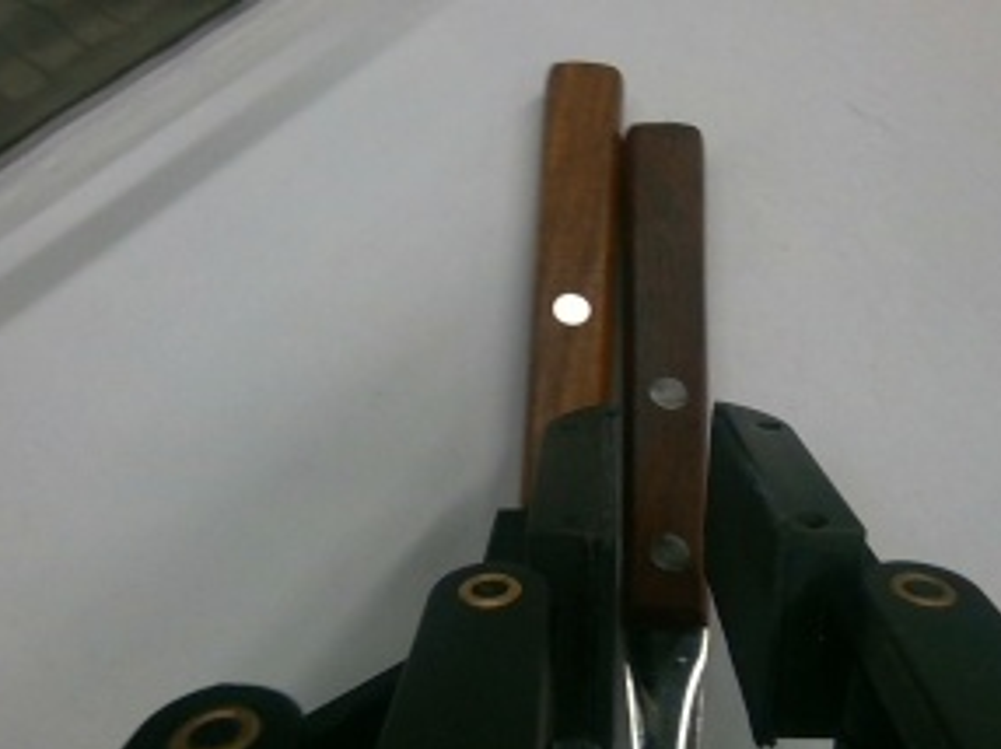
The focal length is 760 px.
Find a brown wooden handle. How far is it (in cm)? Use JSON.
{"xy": [666, 393], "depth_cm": 9.6}
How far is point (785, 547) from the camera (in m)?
0.069
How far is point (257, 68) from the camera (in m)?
0.164
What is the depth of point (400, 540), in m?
0.121
